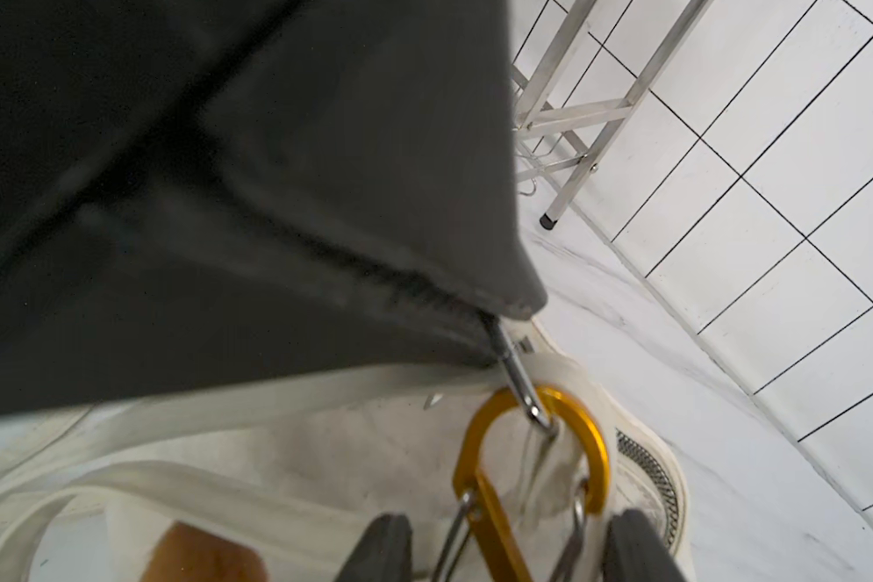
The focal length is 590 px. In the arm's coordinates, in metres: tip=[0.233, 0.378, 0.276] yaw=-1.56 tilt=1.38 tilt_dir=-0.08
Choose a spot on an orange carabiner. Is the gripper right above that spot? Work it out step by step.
Orange carabiner: at (488, 521)
Going straight down, the gripper lands at: (513, 542)
Offset right in the picture ≈ -0.009 m
Offset up in the picture ≈ -0.003 m
Picture right, in the arm's axes = (cos(yaw), sin(yaw)) = (cos(-1.56), sin(-1.56)) = (0.011, -1.000)
Picture up, in the arm's axes = (-sin(yaw), cos(yaw)) = (1.000, 0.011)
Move = offset right * picture right + offset up * picture up = -0.009 * (0.011, -1.000) + (-0.003) * (1.000, 0.011) = (-0.003, 0.009) m
New position = tip + move = (0.233, 0.378) + (-0.003, 0.009) = (0.230, 0.387) m
Distance to move = sqrt((-0.003)^2 + 0.009^2) = 0.009 m
Lined up (within 0.02 m)? 0.009 < 0.02, so yes
